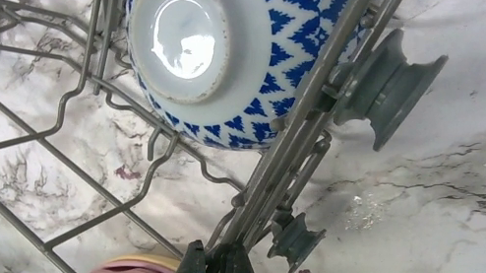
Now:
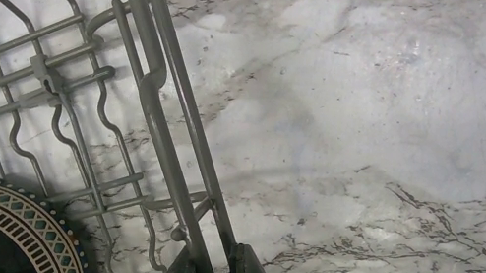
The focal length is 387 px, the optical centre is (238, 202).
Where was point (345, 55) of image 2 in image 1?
out of view
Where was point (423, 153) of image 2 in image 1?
out of view
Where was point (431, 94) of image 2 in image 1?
out of view
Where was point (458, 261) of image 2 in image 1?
out of view
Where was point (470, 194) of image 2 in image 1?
out of view
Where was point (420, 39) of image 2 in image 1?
out of view
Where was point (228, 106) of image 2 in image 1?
out of view
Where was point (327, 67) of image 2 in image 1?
out of view
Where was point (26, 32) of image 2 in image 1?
out of view
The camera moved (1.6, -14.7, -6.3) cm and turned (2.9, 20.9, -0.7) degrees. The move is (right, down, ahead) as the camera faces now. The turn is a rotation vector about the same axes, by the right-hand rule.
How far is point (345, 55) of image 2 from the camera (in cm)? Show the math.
Match in image 1: out of view, so can't triangulate
Depth by eye ≈ 18.4 cm
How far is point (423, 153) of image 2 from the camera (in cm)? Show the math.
Match in image 1: out of view, so can't triangulate
Depth by eye ≈ 19.1 cm
